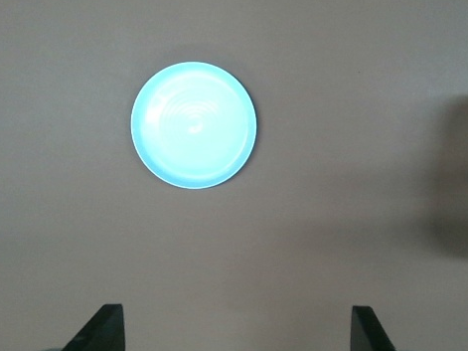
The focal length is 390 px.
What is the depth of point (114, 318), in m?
0.143
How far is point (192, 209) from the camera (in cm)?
60.2
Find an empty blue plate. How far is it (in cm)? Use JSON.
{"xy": [194, 124], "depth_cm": 58.2}
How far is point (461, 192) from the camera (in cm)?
59.7
